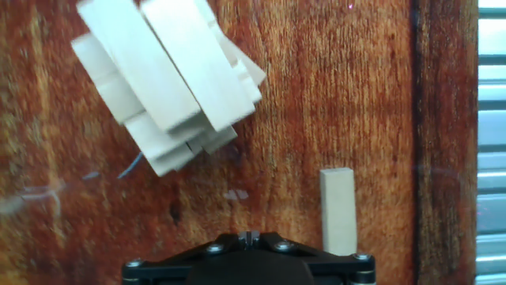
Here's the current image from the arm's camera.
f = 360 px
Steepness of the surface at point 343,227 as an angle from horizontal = 2°
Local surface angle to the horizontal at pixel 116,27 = 2°
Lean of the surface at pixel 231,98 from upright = 87°
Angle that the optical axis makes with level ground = 81°
